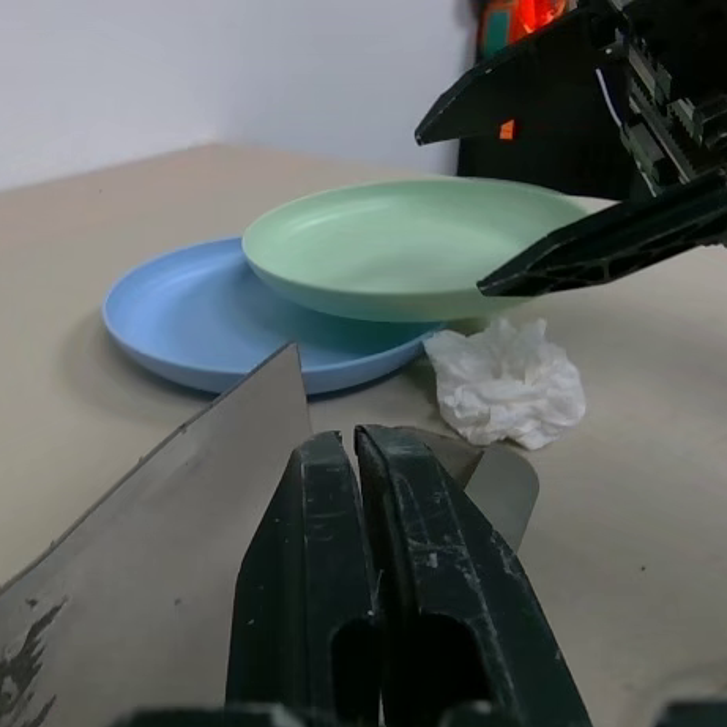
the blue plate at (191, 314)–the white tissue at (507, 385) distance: 179 millimetres
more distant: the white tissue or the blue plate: the blue plate
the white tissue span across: 53 millimetres
